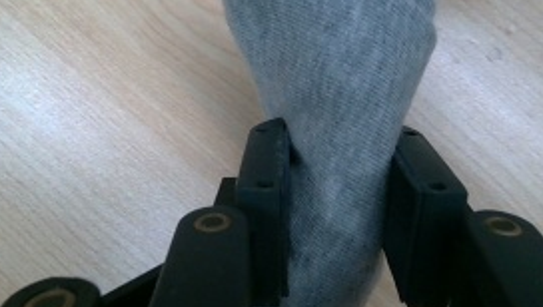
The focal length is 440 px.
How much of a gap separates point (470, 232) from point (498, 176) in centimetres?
7.9

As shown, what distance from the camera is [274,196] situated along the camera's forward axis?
0.236 ft

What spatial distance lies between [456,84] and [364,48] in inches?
3.11

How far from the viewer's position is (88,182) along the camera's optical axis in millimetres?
135

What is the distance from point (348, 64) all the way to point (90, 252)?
105 mm

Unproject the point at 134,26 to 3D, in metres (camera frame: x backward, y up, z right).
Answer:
(-0.134, 0.039, -0.042)

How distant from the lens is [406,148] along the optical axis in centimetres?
8.8

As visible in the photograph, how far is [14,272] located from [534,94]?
0.559ft

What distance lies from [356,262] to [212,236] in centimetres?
3.5

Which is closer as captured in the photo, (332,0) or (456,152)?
(332,0)

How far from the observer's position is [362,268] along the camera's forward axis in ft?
0.288

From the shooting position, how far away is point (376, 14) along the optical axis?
0.220ft

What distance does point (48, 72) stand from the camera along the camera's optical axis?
0.135 m

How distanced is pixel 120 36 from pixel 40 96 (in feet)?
0.099

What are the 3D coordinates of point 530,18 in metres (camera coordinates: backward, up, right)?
(-0.133, 0.043, 0.083)

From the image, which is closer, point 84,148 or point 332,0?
point 332,0

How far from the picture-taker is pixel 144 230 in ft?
0.443

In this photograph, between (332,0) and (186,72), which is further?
(186,72)

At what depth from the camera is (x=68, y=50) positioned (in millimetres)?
134

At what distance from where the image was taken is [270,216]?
0.239 feet

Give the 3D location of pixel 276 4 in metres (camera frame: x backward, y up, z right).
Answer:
(-0.071, 0.025, 0.001)
